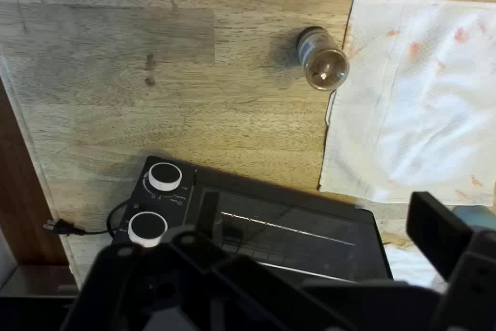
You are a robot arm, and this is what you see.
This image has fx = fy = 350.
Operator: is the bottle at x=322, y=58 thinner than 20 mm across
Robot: No.
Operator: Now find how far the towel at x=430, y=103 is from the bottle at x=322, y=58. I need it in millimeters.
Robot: 216
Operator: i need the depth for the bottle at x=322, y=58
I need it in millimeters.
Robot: 353
